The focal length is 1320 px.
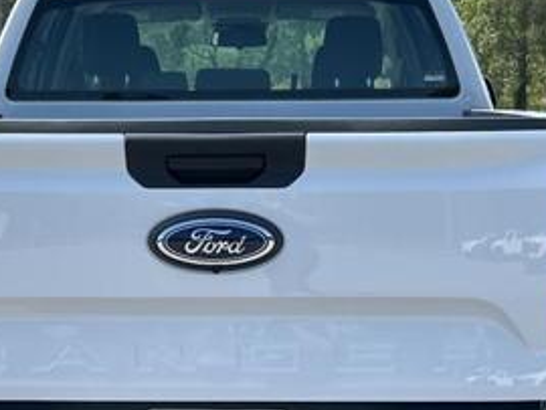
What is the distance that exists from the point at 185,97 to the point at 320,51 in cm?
58

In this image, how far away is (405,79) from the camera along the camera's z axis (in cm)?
517

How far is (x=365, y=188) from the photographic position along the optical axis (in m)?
3.18

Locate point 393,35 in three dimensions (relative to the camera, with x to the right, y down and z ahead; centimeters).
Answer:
(47, -66, 523)

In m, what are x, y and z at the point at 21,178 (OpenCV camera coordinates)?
(-0.61, -0.06, 3.18)

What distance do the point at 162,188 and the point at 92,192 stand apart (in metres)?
0.17

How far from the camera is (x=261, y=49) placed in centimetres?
524

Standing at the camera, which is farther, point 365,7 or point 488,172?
point 365,7

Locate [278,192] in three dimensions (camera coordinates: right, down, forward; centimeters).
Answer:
(1, -3, 318)

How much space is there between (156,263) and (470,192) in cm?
77

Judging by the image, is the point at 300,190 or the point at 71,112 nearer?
the point at 300,190

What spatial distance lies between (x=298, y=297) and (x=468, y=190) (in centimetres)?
48

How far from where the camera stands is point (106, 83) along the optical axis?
199 inches

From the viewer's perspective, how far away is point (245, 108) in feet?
15.9

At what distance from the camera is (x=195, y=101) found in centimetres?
491

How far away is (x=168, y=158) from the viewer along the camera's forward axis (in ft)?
10.5

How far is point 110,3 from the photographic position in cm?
512

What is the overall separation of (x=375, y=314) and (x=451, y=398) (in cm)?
28

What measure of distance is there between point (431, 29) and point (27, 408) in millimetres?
2569

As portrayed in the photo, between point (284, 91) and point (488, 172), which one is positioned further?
point (284, 91)

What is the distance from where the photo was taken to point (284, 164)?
319cm
